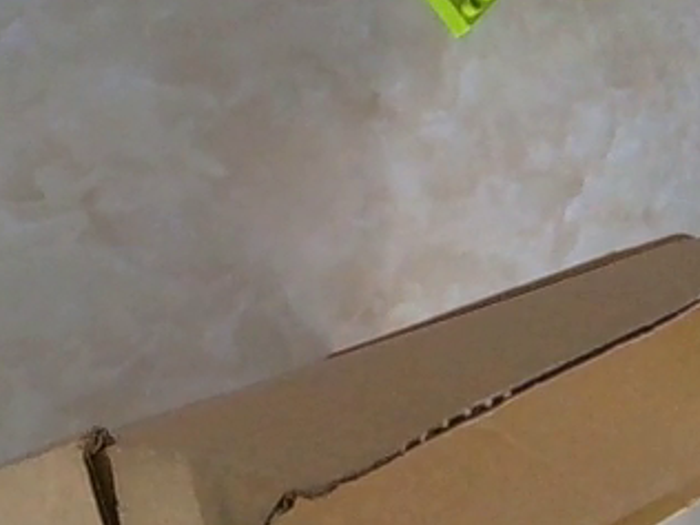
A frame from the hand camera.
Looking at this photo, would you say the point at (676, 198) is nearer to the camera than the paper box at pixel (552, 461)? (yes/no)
No.
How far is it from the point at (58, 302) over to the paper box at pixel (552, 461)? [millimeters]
172
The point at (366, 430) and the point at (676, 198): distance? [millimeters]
416
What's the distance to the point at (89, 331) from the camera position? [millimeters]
277
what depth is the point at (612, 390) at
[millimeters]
176
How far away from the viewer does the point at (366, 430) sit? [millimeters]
95
